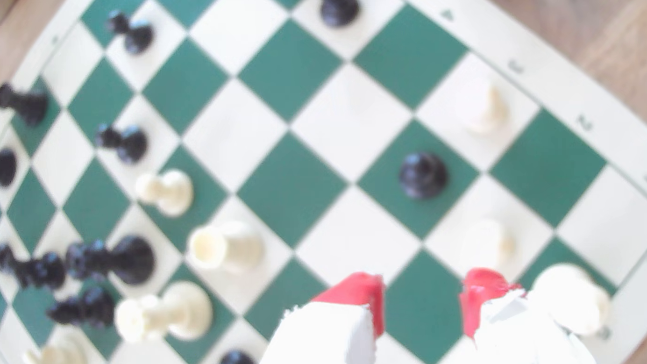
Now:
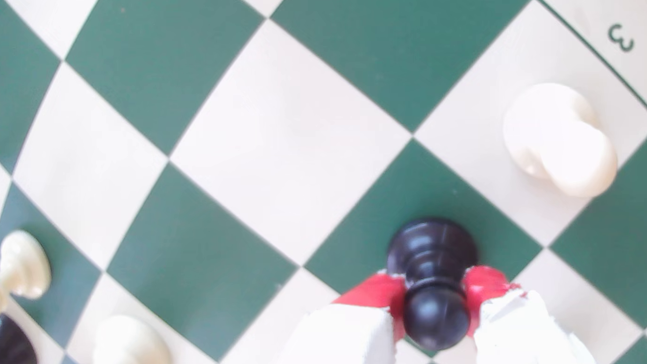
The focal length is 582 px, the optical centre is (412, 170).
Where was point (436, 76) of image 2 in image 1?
[425, 87]
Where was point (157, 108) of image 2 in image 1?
[287, 102]
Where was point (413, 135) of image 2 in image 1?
[414, 115]
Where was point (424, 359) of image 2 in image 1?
[419, 243]
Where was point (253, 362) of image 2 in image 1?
[317, 249]
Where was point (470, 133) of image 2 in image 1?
[442, 113]
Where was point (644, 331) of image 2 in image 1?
[555, 231]
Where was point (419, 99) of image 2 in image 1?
[417, 97]
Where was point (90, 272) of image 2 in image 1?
[222, 195]
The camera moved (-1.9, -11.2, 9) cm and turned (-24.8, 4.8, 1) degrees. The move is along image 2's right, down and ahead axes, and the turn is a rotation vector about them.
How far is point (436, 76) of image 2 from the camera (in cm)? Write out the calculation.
In image 1: (425, 87)
Lens distortion: small
Corrected for the turn = (425, 87) rotated by (24.8, -4.8, -1) degrees = (369, -207)
Shift in y = -207 - 76 = -283 px
Pixels from centre = -207 - 170 = -377 px
Depth = (focal length * move down - pixels from centre * move ahead) / shift = (582 * (-11.2) - (-377) * 9) / (-283) = (-6518.4 - (-3393)) / (-283) = -3125.4 / (-283) = 11.0 cm
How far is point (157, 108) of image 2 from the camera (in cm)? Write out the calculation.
In image 1: (287, 102)
Lens distortion: too large to triangulate
Depth by eye ≈ 11.2 cm
